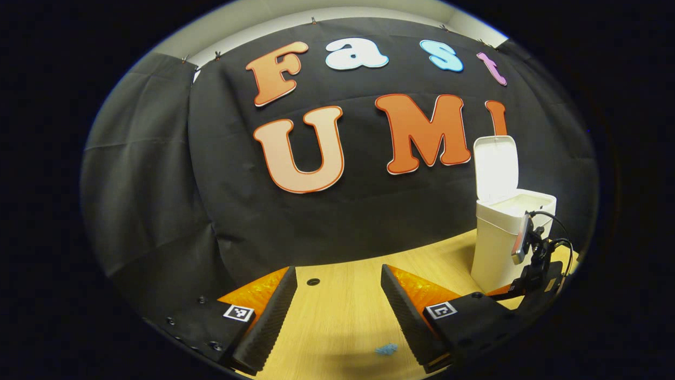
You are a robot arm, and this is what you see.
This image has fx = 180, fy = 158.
Looking at this photo, what's the depth of the spot at (346, 207)? No need to be exact.
Answer: I'd estimate 550 millimeters.
What depth does the camera see the spot at (304, 94) at? No need to be exact.
Answer: Approximately 475 millimeters.
Determine whether the spot at (355, 178) is positioned at a distance of less than 1000 millimeters from the camera.
Answer: Yes.
Note to self: check how much farther the spot at (366, 245) is from the camera than the spot at (188, 205). No need to be exact.
Answer: Looks like 199 millimeters.
What's the depth to the spot at (258, 79)? No need to be exact.
Answer: That's 463 millimeters.
